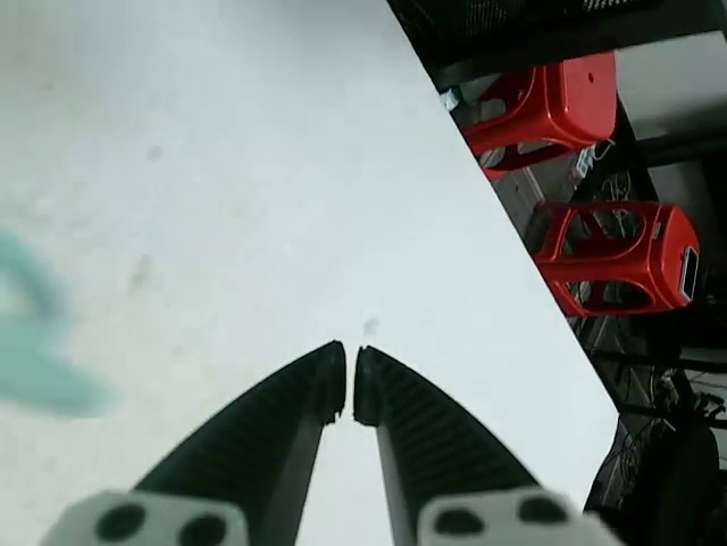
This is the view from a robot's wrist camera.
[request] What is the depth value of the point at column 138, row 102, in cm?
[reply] Depth: 29 centimeters.
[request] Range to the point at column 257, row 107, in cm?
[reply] 34 centimeters or so.
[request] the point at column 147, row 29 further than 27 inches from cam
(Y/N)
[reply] N
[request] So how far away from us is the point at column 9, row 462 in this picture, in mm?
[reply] About 250 millimeters from the camera.
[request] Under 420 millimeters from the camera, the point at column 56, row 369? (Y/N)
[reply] Y
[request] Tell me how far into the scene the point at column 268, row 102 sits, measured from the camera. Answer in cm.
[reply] The point at column 268, row 102 sits about 35 centimeters away.
